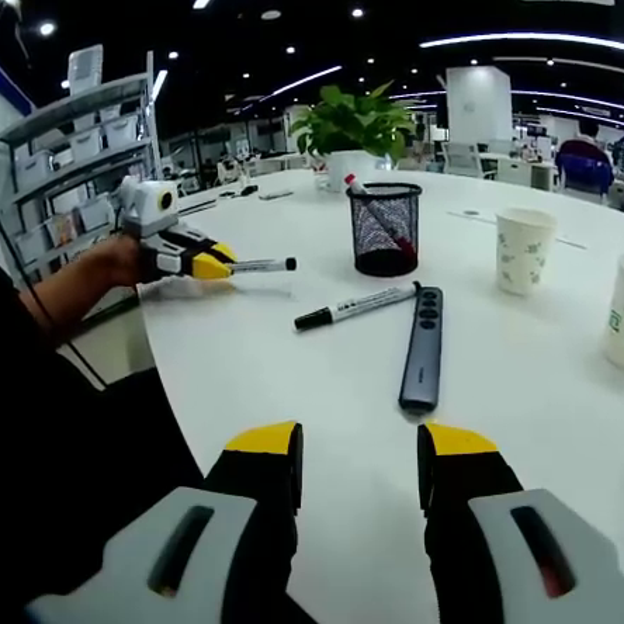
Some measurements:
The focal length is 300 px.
(1) I'm about to grab the pen holder seen at x=385, y=212. How wide is it, in centimeters? Answer in a sentence.
Solution: I'd estimate 7.3 centimeters.
(2) From where this photo was taken, how far away is the pen holder seen at x=385, y=212, in centimeters? Tell me briefly.
Solution: About 31.3 centimeters from the camera.
(3) Judging from the image, how far is the potted plant seen at x=353, y=131 from the pen holder seen at x=385, y=212, in centimeters? Tell me briefly.
Solution: About 53.0 centimeters apart.
(4) Give me the depth of the potted plant seen at x=353, y=131. I need it in centimeters. Tell me briefly.
Solution: Depth: 71.3 centimeters.
